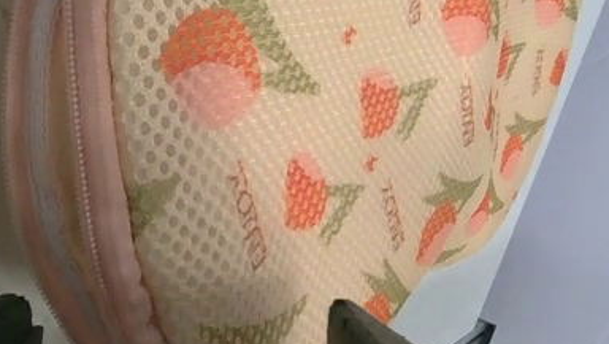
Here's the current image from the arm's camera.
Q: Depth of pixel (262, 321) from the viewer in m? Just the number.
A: 0.151
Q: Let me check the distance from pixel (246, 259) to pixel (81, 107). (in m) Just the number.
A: 0.050
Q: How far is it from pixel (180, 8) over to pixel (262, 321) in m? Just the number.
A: 0.069
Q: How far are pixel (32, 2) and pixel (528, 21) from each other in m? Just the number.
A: 0.241
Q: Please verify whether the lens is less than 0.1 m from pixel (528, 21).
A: Nope.
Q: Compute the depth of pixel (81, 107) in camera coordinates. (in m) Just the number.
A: 0.113
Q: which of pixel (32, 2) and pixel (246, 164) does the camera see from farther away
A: pixel (246, 164)
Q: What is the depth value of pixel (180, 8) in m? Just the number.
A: 0.123
